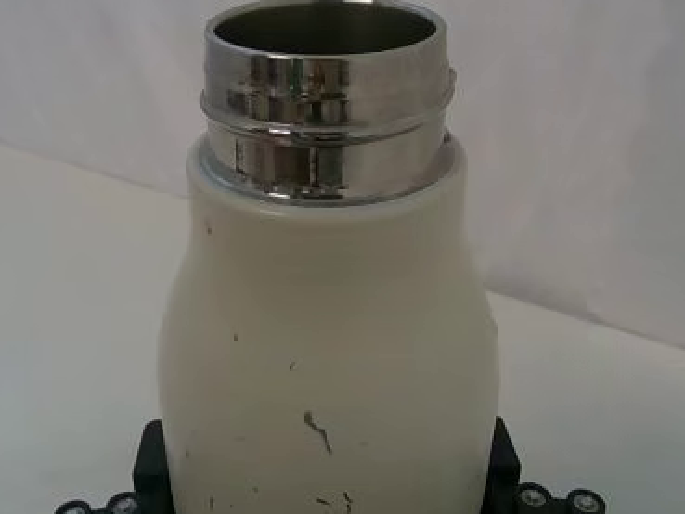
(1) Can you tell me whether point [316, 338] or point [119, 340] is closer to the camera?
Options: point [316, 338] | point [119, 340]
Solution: point [316, 338]
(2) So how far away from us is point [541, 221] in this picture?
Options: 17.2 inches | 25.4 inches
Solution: 17.2 inches
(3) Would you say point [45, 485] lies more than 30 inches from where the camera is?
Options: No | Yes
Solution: No
